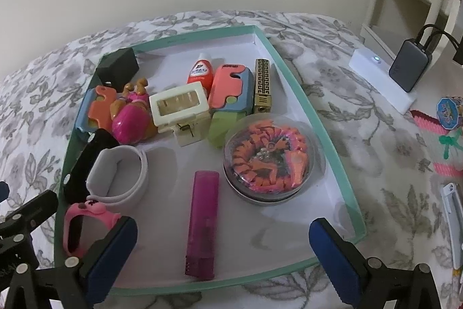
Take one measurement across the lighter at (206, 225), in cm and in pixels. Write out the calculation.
Physical size ≈ 2.0 cm
Endpoints: (189, 224), (217, 226)
Apparent size = √((217 - 189)² + (226 - 224)²) = 28 px
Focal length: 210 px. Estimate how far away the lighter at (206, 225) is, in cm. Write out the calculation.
Depth = focal length · physical size / apparent size = 210 · 2.0 / 28 = 15.0 cm
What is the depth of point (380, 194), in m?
0.15
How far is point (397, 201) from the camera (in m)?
0.14
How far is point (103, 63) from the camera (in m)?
0.21
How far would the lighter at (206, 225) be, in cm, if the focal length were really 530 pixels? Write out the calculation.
Depth = focal length · physical size / apparent size = 530 · 2.0 / 28 = 37.9 cm
